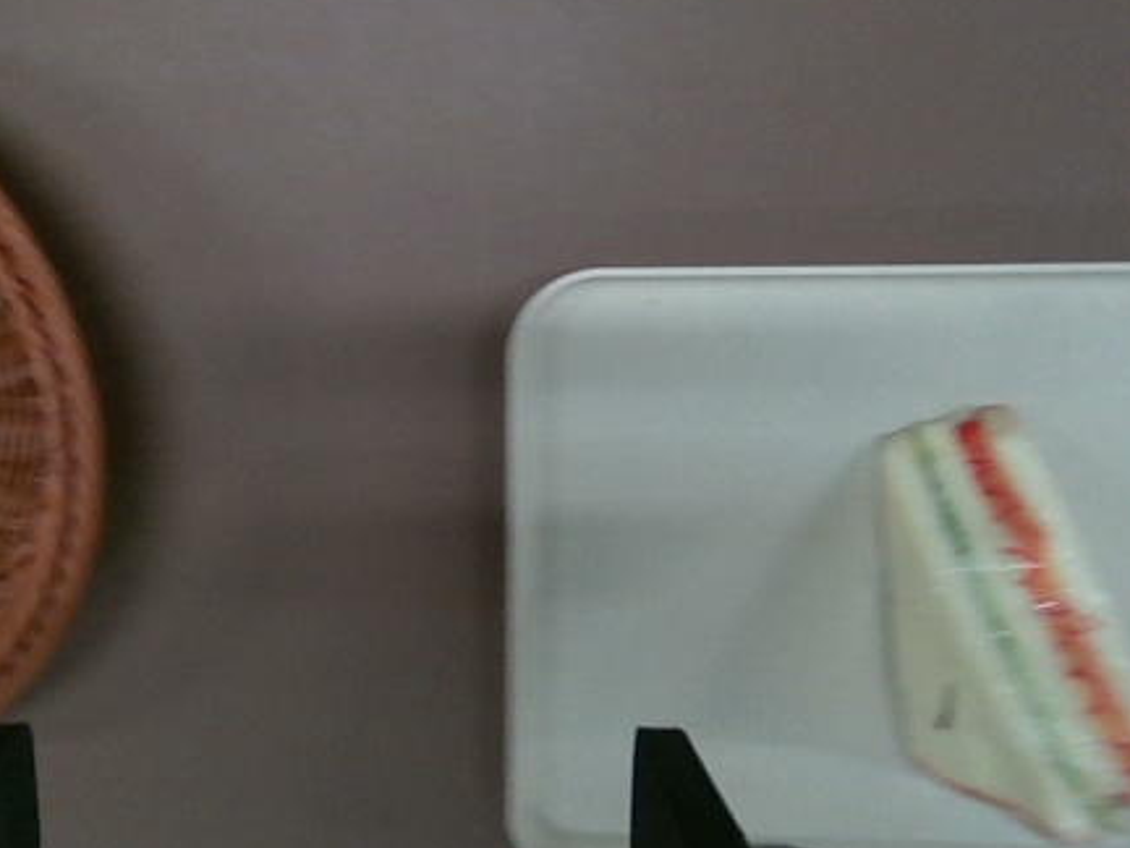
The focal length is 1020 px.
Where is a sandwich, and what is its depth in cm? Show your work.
Position in the image: (1016, 624)
Edge pixels: (931, 423), (1065, 839)
Size in the image = √((1065 - 931)² + (839 - 423)²) = 437 px
Physical size ≈ 14.6 cm
Distance = focal length × physical size / size in the image = 1020 × 14.6 / 437 = 34.1 cm
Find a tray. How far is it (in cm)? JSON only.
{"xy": [697, 558], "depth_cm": 40.8}
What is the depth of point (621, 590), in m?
0.41
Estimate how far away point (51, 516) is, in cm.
36.5
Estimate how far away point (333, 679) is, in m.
0.44
